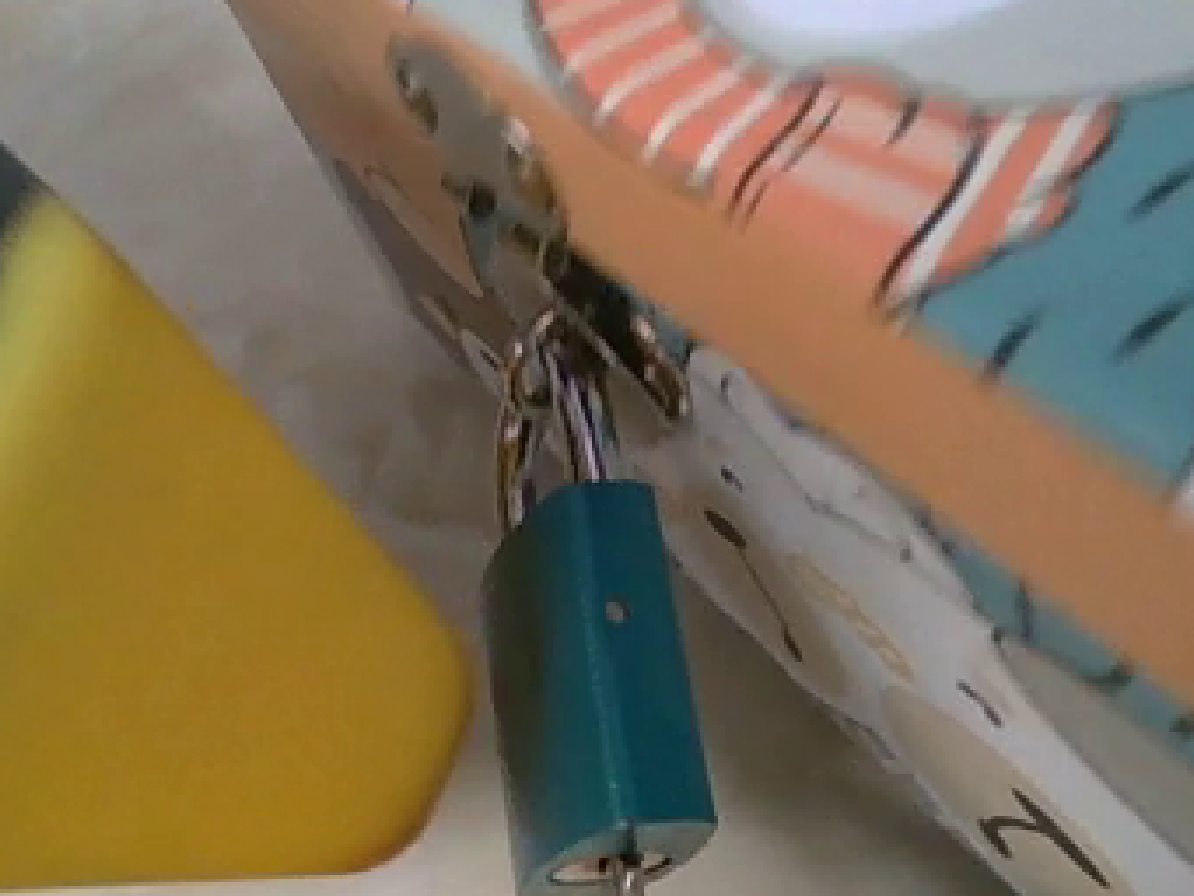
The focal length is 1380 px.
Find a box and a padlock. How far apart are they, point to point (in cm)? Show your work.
Box: at (1129, 113), depth ≈ 6.4 cm
Padlock: at (607, 778), depth ≈ 8.7 cm
Offset in the image plane ≈ 4.3 cm
Depth offset = 8.7 - 6.4 = 2.3 cm
Total distance = √(offset in the image plane² + depth offset²) = √(4.3² + 2.3²) = 4.9 cm
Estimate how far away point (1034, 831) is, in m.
0.096
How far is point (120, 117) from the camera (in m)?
0.266
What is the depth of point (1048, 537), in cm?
6.3
